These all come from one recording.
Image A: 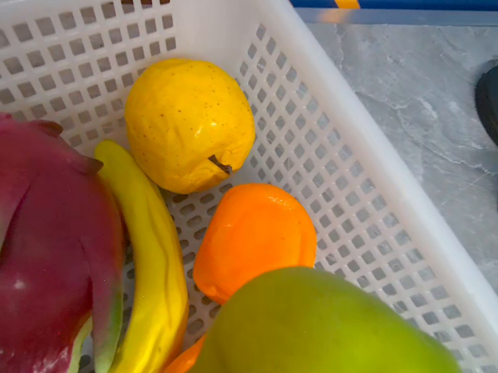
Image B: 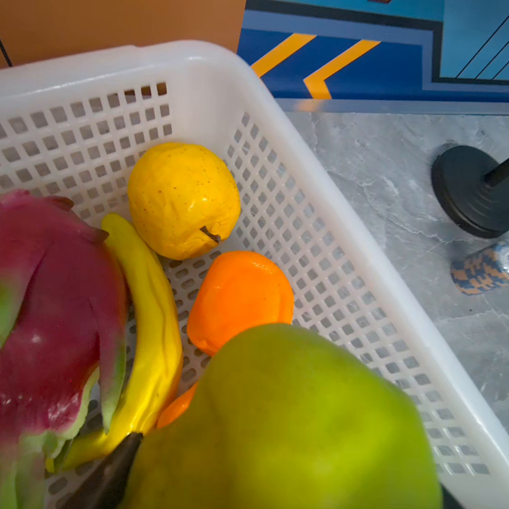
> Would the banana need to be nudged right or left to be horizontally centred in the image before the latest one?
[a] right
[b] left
a
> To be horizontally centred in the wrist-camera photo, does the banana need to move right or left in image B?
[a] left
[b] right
b
